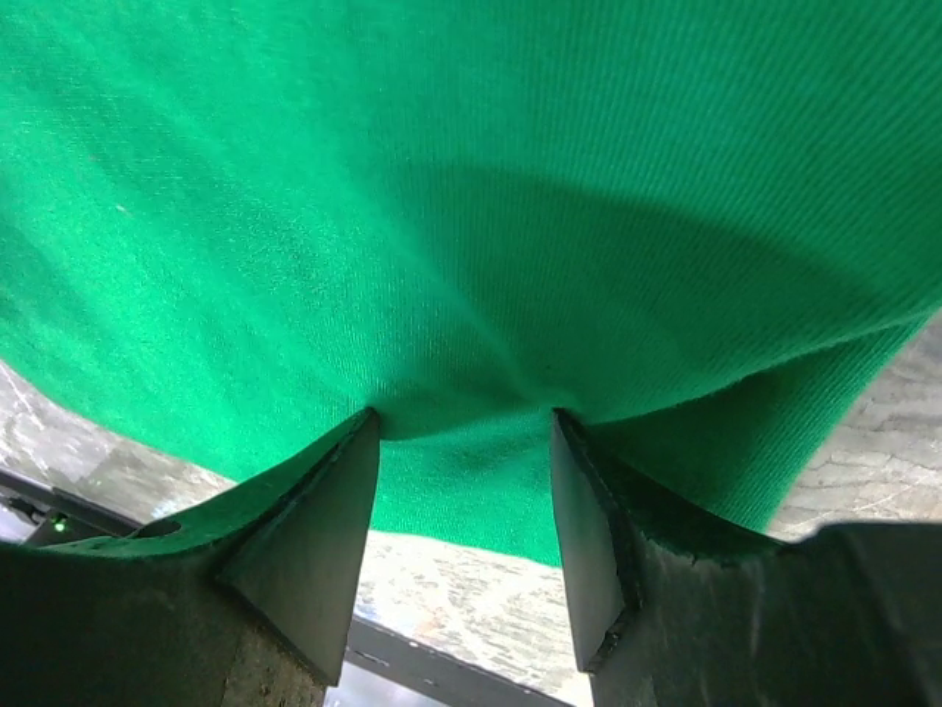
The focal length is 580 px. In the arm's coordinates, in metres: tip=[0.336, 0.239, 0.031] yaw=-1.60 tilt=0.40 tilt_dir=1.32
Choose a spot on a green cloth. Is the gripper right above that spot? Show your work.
Green cloth: pixel (465, 217)
Where the gripper would land: (462, 422)
Offset right in the image: about 0.006 m
Offset up in the image: about 0.066 m
Image right, in the arm's axes = (cos(yaw), sin(yaw)) = (cos(-1.60), sin(-1.60)) = (-0.029, -1.000)
Image up, in the arm's axes = (-sin(yaw), cos(yaw)) = (1.000, -0.029)
Move = offset right * image right + offset up * image up = 0.006 * (-0.029, -1.000) + 0.066 * (1.000, -0.029) = (0.066, -0.008) m
New position = tip + move = (0.336, 0.239) + (0.066, -0.008) = (0.402, 0.231) m
Distance to move = sqrt(0.066^2 + (-0.008)^2) = 0.066 m
Lined up (within 0.02 m)? 0.066 >= 0.02, so no
